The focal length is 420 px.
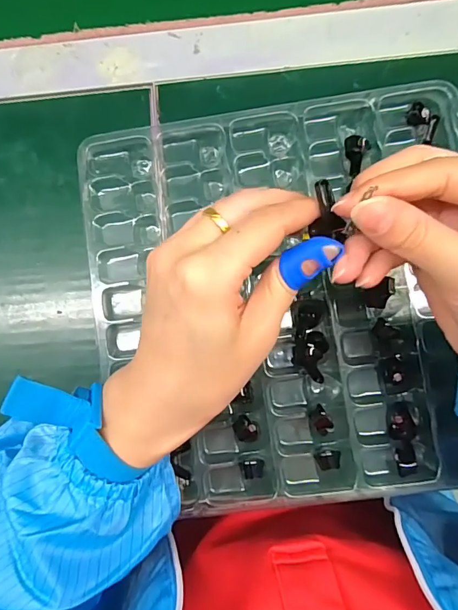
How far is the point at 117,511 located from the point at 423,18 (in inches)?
14.96

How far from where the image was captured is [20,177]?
29.7 cm

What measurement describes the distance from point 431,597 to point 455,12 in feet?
1.202

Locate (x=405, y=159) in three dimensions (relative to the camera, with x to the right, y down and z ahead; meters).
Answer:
(0.076, -0.064, 0.187)

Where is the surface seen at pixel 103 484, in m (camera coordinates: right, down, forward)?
(-0.062, 0.088, 0.203)

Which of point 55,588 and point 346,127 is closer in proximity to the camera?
point 55,588

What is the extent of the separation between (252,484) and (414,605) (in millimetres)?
100

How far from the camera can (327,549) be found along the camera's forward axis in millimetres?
237

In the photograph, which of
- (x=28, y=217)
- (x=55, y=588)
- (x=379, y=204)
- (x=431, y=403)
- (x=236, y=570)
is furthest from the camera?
(x=28, y=217)

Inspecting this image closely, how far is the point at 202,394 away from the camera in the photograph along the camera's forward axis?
0.184 m

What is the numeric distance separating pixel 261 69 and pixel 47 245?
0.203 metres

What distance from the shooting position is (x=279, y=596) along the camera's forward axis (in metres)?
0.209

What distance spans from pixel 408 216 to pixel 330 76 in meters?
0.188

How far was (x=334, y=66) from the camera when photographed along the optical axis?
30.5 centimetres

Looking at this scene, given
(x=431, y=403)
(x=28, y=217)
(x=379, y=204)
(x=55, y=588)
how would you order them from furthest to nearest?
(x=28, y=217)
(x=431, y=403)
(x=55, y=588)
(x=379, y=204)

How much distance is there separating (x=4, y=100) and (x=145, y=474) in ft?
0.928

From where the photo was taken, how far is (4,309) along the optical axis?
0.291 meters

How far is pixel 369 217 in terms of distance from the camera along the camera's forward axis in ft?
0.554

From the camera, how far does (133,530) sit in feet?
0.742

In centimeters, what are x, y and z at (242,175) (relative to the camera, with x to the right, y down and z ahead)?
(0.8, -8.8, 28.2)

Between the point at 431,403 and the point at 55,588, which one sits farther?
the point at 431,403

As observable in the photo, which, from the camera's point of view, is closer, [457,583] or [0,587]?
[0,587]

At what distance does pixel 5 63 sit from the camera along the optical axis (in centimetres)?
29.7
